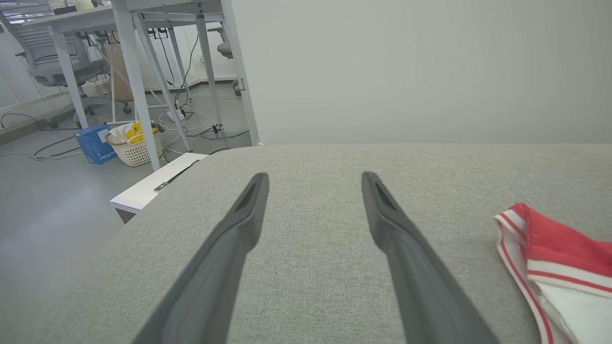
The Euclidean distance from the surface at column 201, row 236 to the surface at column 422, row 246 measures 286 mm.
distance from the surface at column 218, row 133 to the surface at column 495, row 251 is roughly 1653 mm
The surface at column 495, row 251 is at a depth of 226 mm.
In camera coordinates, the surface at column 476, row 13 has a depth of 503 mm.
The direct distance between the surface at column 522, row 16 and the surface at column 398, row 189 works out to 529 mm.
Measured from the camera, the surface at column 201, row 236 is 290 mm away.
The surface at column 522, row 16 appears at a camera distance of 487 mm.
